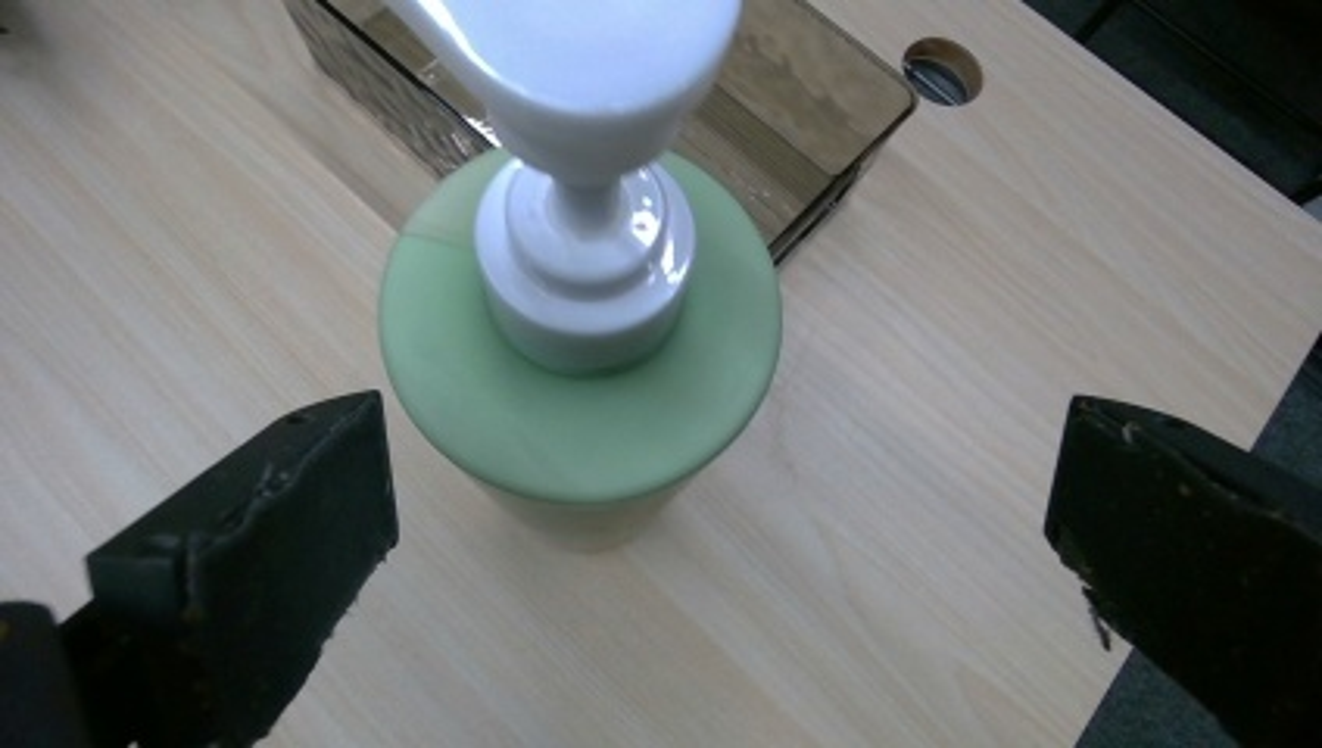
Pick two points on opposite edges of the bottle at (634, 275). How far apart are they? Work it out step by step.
True span ≈ 7.6 cm
Endpoints: (385, 275), (774, 275)
Apparent span = 774 − 385 = 389 px
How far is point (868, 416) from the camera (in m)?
0.324
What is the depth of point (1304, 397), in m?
1.086
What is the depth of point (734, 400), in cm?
12.8
